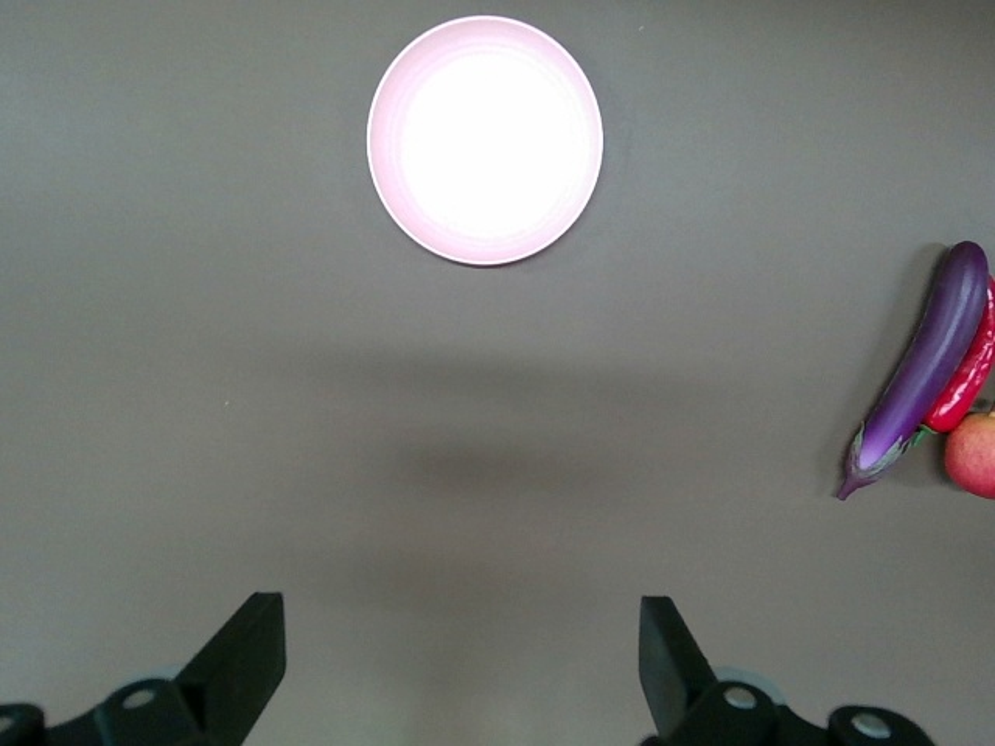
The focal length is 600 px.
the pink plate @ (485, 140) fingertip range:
445 millimetres
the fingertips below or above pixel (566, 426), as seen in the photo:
below
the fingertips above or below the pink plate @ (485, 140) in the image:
below
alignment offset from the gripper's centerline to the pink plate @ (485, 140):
left 5 millimetres, then up 237 millimetres
